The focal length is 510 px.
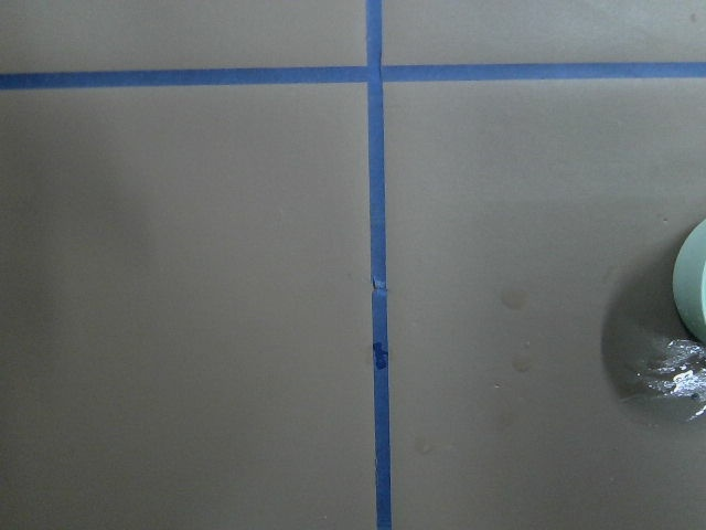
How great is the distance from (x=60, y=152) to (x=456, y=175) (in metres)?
0.248

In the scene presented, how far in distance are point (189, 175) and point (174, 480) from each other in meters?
0.199

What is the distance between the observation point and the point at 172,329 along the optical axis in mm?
329

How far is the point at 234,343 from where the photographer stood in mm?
331

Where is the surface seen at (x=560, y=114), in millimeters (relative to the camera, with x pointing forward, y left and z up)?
(326, -132, 98)

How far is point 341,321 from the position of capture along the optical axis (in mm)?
332

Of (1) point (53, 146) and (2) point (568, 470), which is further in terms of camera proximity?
(2) point (568, 470)

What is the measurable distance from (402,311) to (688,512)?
244mm

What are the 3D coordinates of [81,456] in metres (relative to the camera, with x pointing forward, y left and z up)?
(0.334, 0.178, -0.123)

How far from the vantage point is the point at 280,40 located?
0.317m

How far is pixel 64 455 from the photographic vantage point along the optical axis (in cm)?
33.3

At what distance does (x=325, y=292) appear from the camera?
13.02 inches

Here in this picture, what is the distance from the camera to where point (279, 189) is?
12.78 inches

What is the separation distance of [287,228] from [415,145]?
9.7cm

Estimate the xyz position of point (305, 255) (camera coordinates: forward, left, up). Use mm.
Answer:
(328, 31, 8)

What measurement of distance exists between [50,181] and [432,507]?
0.325 meters

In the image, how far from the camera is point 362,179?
1.069 ft

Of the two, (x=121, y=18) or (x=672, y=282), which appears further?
(x=672, y=282)

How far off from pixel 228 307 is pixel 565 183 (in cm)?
23.0

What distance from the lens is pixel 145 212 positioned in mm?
323
